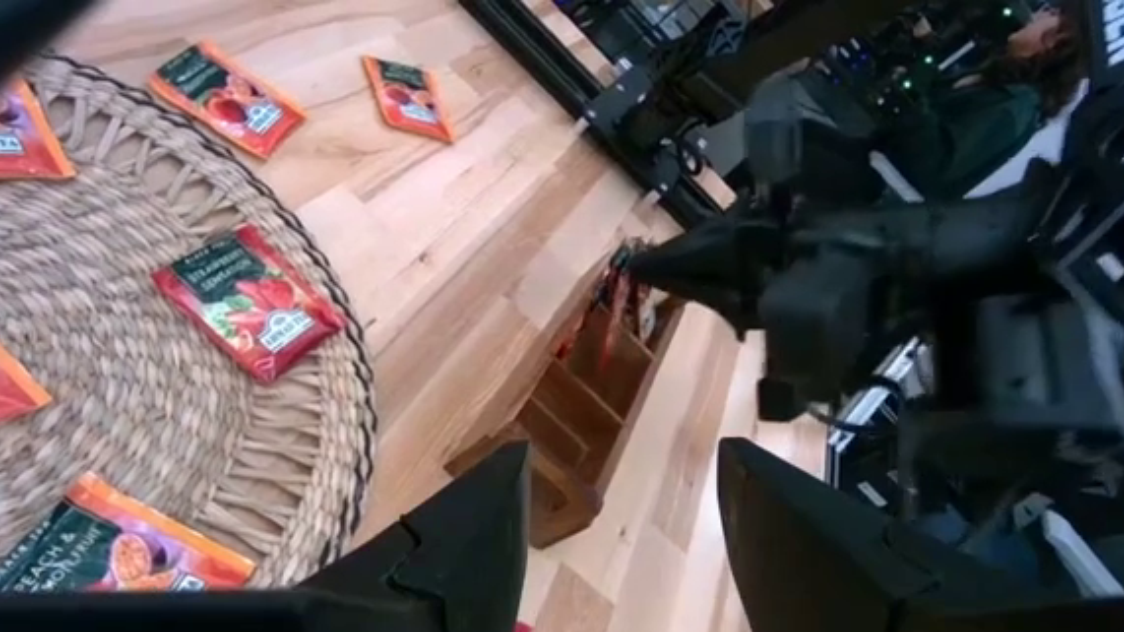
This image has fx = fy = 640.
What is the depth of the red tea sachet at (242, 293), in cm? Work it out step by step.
Physical span: about 7.3 cm
Endpoints: (201, 251), (302, 355)
Apparent span = sqrt((302 - 201)^2 + (355 - 251)^2) = 145 px
Distance = focal length * physical span / apparent span = 640 * 7.3 / 145 = 32.2 cm
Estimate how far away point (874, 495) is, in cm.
80.0
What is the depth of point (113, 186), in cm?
31.9
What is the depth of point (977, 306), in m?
0.281
